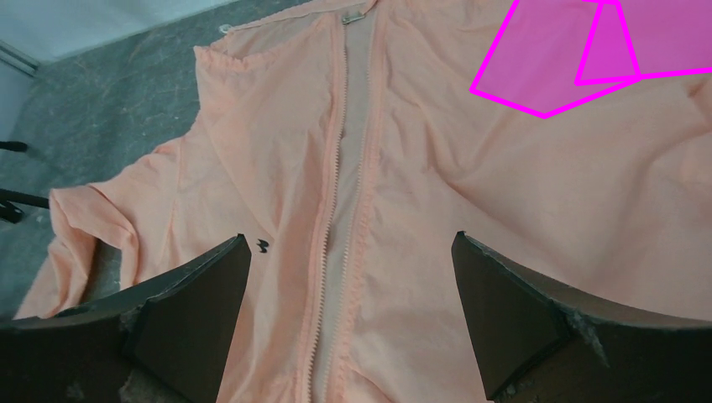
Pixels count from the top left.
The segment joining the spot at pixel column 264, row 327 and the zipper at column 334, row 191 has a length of 14 centimeters.
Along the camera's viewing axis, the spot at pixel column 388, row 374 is 26 centimeters out.
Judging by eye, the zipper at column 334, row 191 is 35 centimeters from the camera.
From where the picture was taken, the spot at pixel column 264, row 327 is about 30 centimeters away.
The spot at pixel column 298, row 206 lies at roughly 35 centimeters from the camera.
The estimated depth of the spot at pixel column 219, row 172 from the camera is 42 centimeters.
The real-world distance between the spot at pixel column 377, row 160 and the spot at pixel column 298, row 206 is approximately 9 centimeters.
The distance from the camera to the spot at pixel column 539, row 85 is 31 centimeters.
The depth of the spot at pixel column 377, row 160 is 34 centimeters.
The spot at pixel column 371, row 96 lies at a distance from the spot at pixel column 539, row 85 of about 16 centimeters.
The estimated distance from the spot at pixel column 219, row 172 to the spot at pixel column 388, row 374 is 29 centimeters.
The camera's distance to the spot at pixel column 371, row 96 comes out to 38 centimeters.
